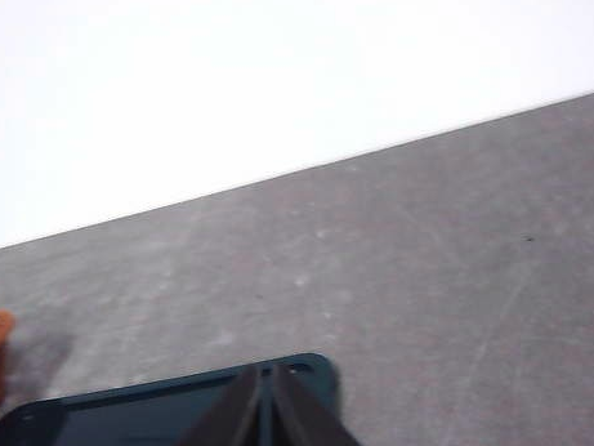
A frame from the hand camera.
- Please give distance of the spot at pixel x=135, y=25 from the spot at pixel x=107, y=32.
1: 0.06 m
2: 0.04 m
3: 0.15 m
4: 0.09 m
- 2: 0.04 m
- Please give distance of the spot at pixel x=152, y=297 from the spot at pixel x=262, y=193.
1: 0.47 m
2: 0.32 m
3: 0.15 m
4: 0.22 m
- 4: 0.22 m
- Please give distance of the spot at pixel x=172, y=62 from the spot at pixel x=7, y=101.
1: 0.13 m
2: 0.39 m
3: 0.22 m
4: 0.07 m
- 3: 0.22 m
- Depth estimate for the spot at pixel x=362, y=17, please.
1: 0.46 m
2: 0.67 m
3: 0.32 m
- 2: 0.67 m
- What's the depth of the spot at pixel x=262, y=193 in this frame?
1: 1.24 m
2: 0.73 m
3: 2.12 m
4: 3.61 m
- 2: 0.73 m
